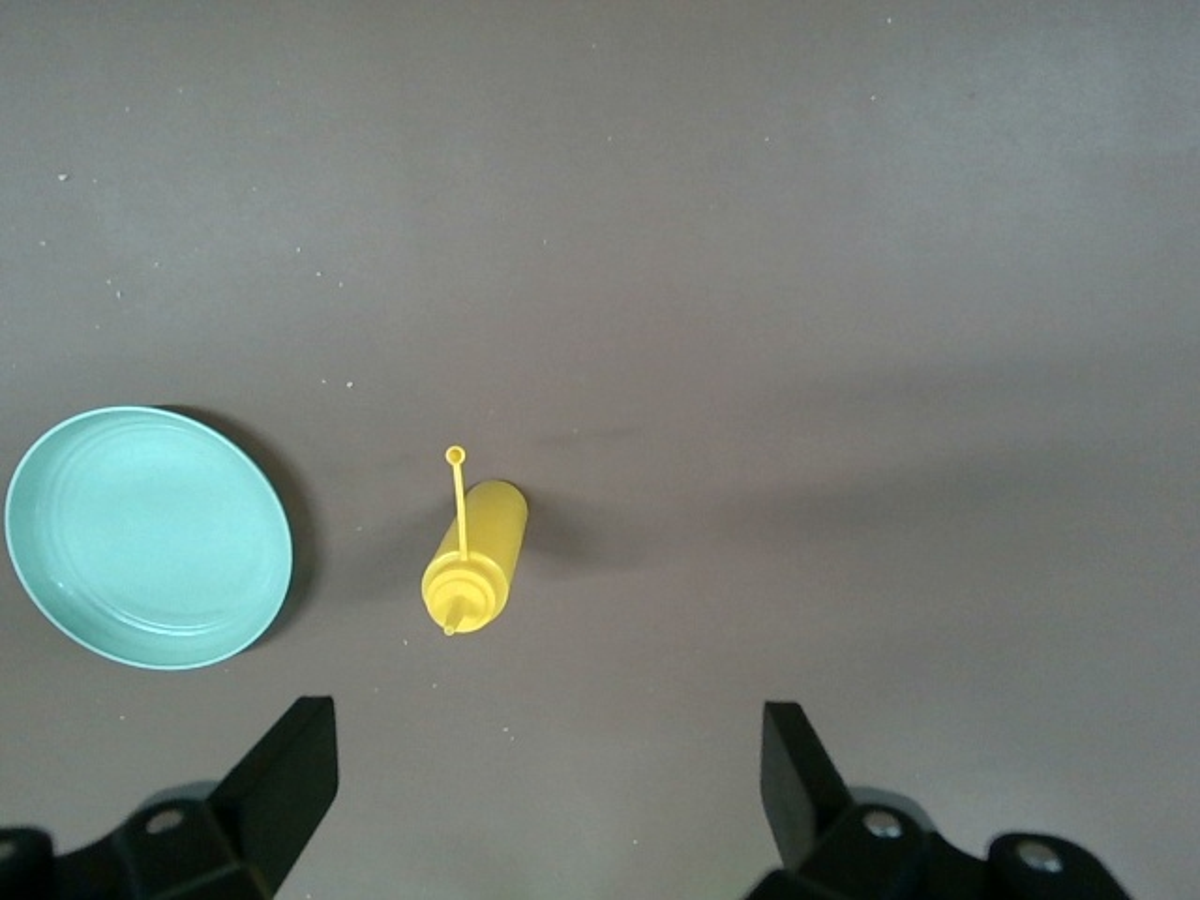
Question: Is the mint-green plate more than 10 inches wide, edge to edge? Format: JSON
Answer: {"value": false}

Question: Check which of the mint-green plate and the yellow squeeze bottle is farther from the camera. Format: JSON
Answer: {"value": "mint-green plate"}

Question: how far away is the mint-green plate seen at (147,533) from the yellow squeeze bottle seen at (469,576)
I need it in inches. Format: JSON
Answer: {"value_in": 11.8}

